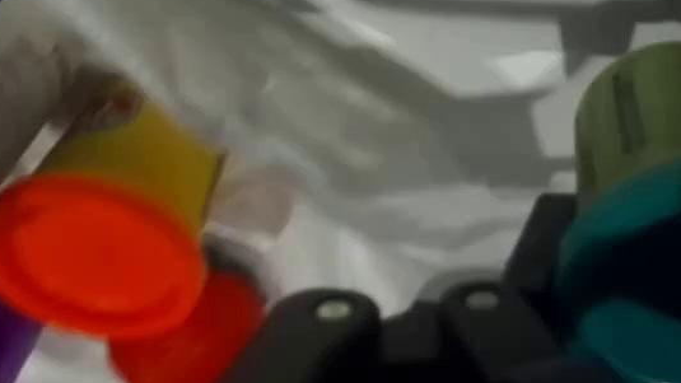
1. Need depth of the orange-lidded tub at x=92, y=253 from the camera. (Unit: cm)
22.1cm
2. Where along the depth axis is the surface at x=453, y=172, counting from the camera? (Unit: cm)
24.7cm
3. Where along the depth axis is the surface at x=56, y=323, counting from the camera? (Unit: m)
0.231m
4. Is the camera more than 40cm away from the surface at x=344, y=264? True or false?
false
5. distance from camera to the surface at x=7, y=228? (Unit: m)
0.220m
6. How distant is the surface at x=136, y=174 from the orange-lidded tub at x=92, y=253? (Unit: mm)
20mm
